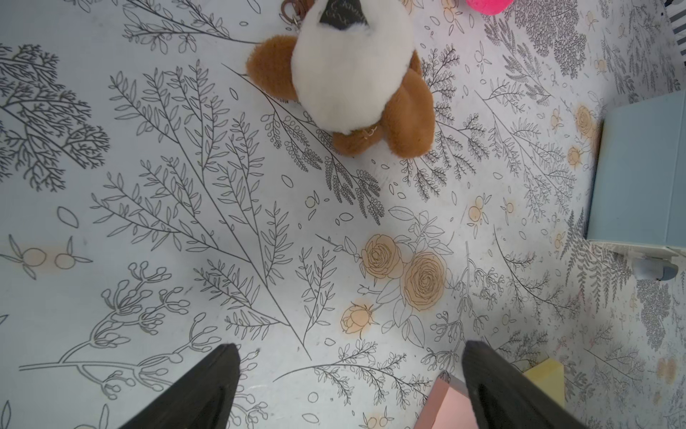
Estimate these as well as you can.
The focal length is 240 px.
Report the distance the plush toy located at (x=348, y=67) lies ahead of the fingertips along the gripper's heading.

6.2 centimeters.

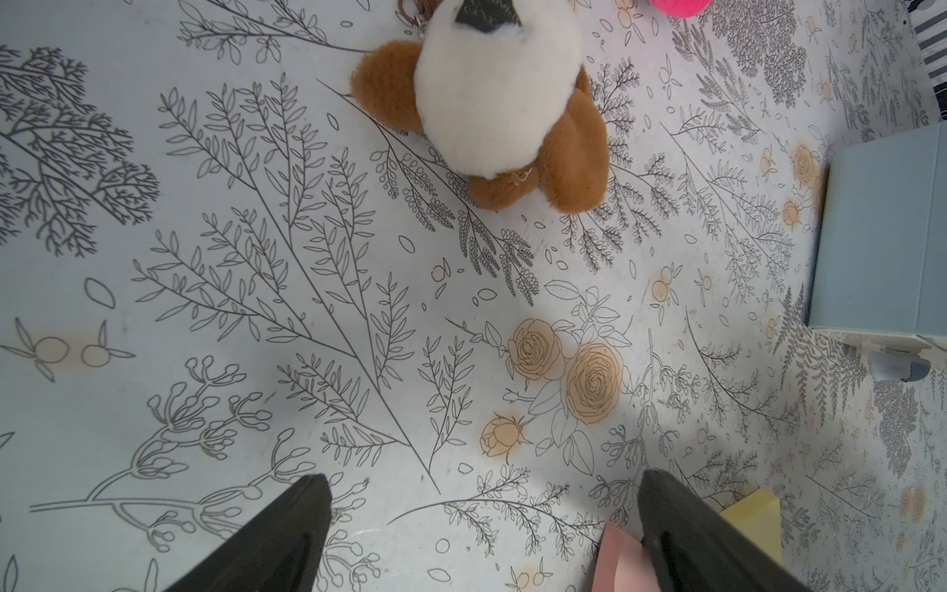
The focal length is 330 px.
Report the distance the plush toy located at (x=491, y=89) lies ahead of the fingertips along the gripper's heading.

6.2 centimeters.

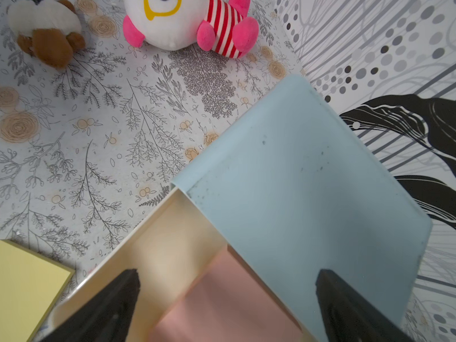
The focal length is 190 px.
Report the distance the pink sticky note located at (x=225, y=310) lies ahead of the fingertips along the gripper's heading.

1.9 centimeters.

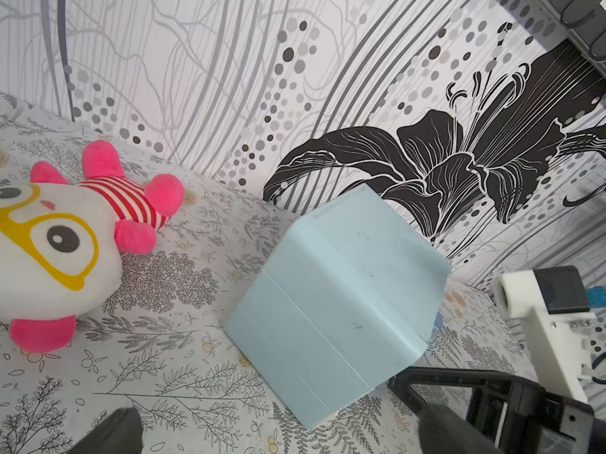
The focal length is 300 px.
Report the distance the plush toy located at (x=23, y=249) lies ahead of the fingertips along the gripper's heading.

12.8 centimeters.

